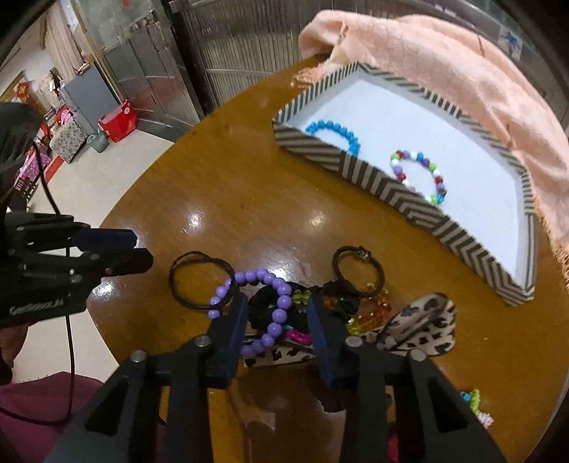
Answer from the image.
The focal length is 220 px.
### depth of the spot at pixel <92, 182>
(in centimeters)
Roughly 156.0 centimeters from the viewpoint.

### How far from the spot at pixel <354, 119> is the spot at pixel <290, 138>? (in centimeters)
I get 10.4 centimeters.

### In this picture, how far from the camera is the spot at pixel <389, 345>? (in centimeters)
The camera is 9.8 centimeters from the spot at pixel <389, 345>.

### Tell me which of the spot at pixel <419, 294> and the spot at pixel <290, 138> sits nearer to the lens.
That's the spot at pixel <419, 294>.

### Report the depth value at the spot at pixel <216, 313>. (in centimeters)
Its depth is about 15.6 centimeters.

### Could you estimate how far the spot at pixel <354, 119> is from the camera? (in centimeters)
22.7 centimeters from the camera.

